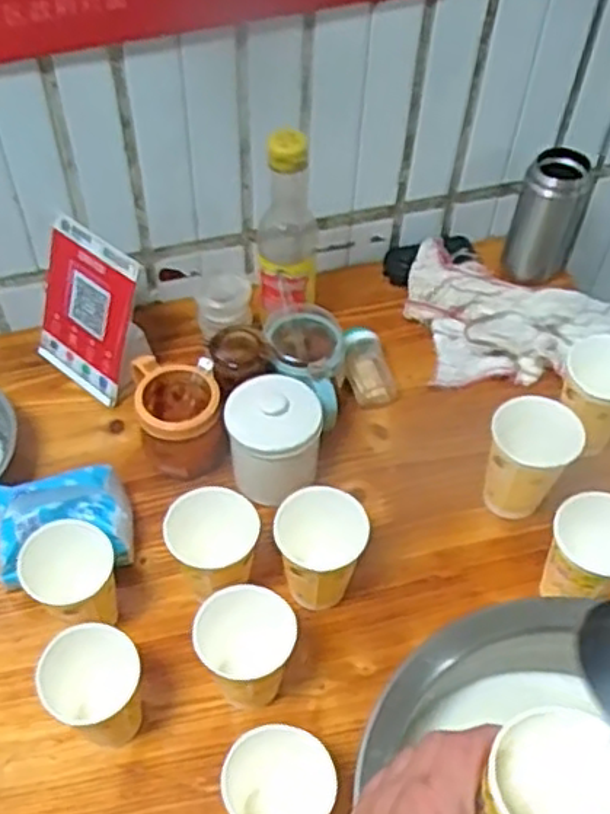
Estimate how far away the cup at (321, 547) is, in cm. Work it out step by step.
Edges: (321, 485), (321, 610)
True size ~ 10.9 cm
Apparent size = 610 - 485 = 125 px
Focal length ~ 840 px
Distance = focal length * true size / apparent size = 840 * 10.9 / 125 = 73.2 cm
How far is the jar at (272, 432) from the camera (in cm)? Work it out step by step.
Edges: (272, 373), (272, 507)
True size ~ 12.7 cm
Apparent size = 507 - 373 = 134 px
Distance = focal length * true size / apparent size = 840 * 12.7 / 134 = 79.6 cm
